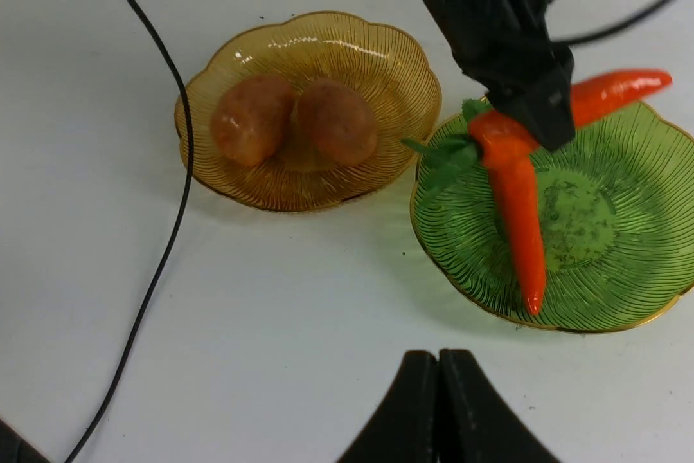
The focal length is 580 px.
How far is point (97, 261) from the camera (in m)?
0.526
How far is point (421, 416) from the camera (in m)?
0.088
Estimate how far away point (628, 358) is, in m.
0.449
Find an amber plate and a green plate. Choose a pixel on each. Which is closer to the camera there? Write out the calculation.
Amber plate: pixel (326, 44), depth ≈ 61.3 cm
Green plate: pixel (626, 184), depth ≈ 52.5 cm
Depths: 52.5 < 61.3
Closer to the camera: green plate
